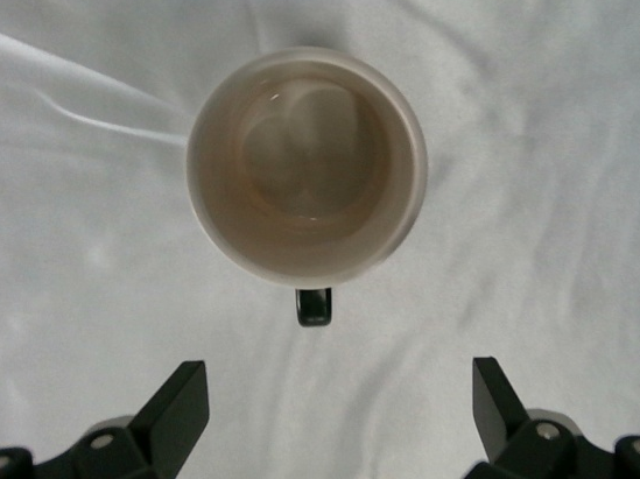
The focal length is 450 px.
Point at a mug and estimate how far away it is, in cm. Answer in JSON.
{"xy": [307, 157], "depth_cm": 25.2}
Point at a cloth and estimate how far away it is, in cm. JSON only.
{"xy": [561, 54], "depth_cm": 26.1}
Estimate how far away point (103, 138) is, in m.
0.239
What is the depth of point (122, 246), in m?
0.251
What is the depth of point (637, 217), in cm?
28.8
